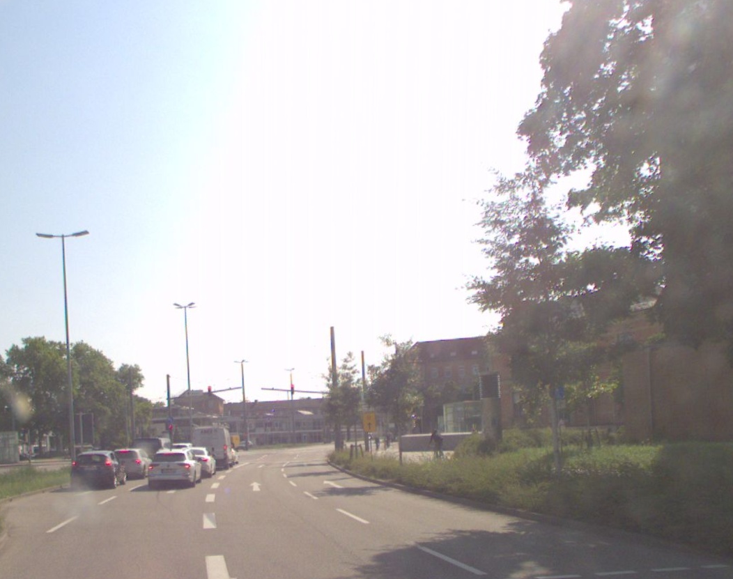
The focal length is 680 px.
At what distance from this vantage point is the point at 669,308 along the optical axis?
19.5 m

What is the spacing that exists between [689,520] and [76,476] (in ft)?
66.3

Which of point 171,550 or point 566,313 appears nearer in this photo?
point 171,550

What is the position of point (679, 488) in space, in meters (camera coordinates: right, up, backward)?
(4.27, -2.78, -9.90)

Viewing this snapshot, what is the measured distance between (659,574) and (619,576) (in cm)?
48

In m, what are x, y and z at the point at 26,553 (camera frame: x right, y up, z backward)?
(-5.04, -3.76, -8.83)

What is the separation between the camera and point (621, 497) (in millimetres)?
10870

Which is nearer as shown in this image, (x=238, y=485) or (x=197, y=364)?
(x=238, y=485)

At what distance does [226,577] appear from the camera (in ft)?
23.5

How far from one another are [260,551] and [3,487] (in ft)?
43.8

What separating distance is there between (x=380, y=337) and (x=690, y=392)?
16067mm

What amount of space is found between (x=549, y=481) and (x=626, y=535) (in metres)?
3.99

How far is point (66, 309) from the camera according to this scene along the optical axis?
32272 mm

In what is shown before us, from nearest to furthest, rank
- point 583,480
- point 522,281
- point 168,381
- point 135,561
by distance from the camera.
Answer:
point 135,561, point 583,480, point 522,281, point 168,381

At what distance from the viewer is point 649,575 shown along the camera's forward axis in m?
7.38

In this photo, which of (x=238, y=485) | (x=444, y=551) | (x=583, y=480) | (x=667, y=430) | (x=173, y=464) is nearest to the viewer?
(x=444, y=551)

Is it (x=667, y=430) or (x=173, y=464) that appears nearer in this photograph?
(x=173, y=464)

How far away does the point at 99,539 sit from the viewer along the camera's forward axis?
33.2 feet

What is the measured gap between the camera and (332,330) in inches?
2254

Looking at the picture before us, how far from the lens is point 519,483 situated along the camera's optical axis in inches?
555

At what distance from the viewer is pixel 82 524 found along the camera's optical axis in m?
12.3

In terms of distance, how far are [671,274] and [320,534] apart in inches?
492

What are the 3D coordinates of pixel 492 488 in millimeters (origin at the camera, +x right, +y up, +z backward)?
(2666, -4248, -14783)
